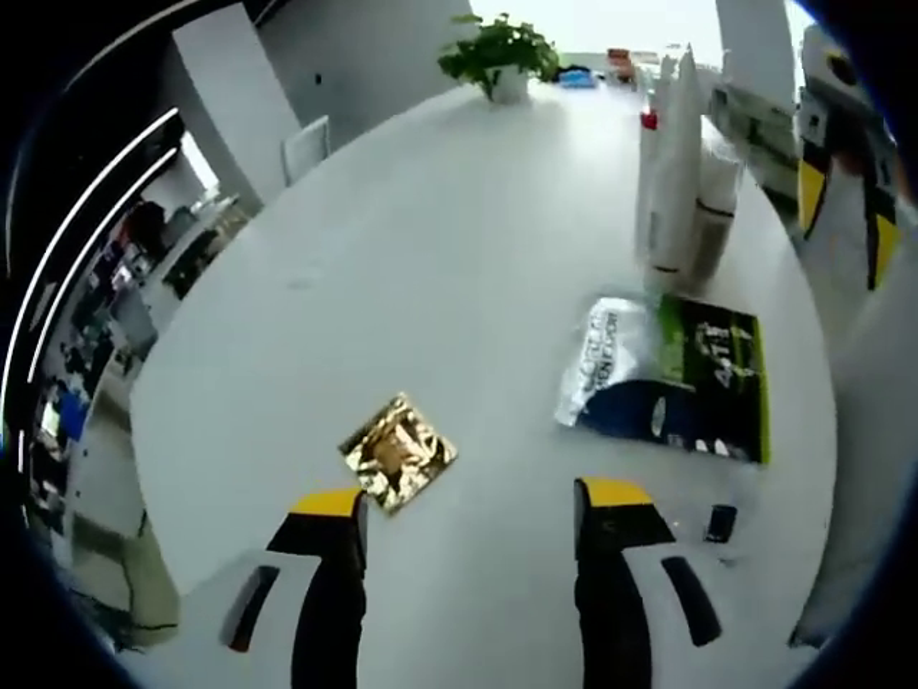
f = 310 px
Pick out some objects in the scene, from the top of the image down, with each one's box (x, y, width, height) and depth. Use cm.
white plastic tube: [647, 47, 56, 240]; 12.8 cm
white plastic tube: [634, 106, 26, 157]; 13.5 cm
white chair: [281, 116, 50, 71]; 83.6 cm
gold foil packet: [339, 393, 117, 121]; 18.8 cm

